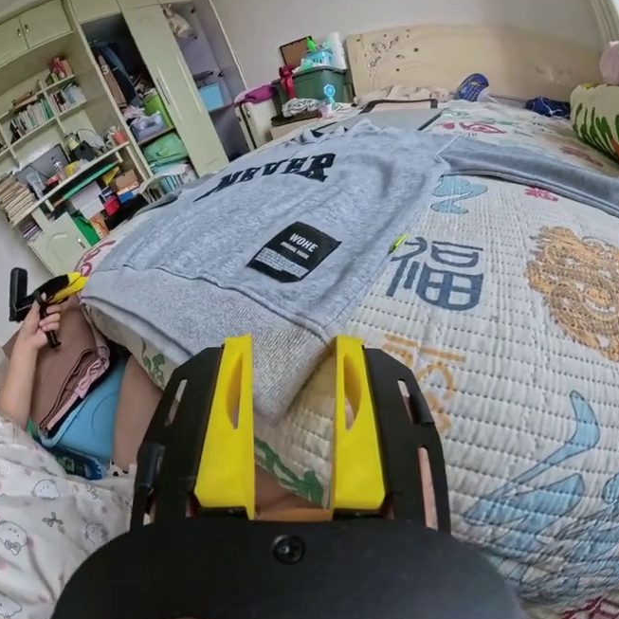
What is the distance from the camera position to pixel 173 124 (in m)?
3.004

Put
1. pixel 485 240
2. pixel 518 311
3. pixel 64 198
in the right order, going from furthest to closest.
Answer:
pixel 64 198
pixel 485 240
pixel 518 311

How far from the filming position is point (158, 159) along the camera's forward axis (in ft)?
10.270

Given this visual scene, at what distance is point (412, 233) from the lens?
0.405 m

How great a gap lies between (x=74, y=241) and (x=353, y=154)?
3.469 meters

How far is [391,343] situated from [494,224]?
0.297 meters

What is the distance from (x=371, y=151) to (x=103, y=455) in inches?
61.43

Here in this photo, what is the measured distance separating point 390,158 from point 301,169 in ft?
0.826

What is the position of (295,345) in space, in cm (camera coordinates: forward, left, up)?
(28.7, 1.5, -3.8)

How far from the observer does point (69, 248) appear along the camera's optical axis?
2.449 metres

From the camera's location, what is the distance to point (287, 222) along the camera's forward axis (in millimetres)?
482

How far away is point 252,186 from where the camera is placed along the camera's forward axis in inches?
29.49

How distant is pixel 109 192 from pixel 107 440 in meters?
3.615

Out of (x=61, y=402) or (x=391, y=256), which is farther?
(x=61, y=402)

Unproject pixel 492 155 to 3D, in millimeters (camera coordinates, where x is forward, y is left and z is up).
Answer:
(539, -460, 397)

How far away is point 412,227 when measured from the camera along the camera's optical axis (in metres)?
0.418

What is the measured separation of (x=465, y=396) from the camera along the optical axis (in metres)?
0.216

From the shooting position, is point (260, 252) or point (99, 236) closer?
point (260, 252)

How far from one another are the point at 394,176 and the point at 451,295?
1.232ft

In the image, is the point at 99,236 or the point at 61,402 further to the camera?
the point at 99,236

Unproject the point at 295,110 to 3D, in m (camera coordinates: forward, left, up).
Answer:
(2.642, 0.116, 2.270)

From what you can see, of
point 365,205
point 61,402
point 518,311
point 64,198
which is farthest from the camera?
point 64,198

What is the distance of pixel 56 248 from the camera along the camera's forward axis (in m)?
2.309
